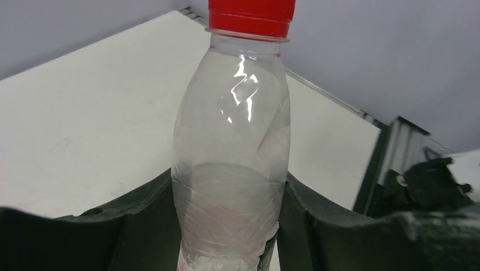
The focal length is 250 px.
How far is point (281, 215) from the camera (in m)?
0.113
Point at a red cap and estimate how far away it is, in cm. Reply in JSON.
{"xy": [257, 17], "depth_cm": 7.9}
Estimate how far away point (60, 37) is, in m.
0.529
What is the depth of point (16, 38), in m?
0.459
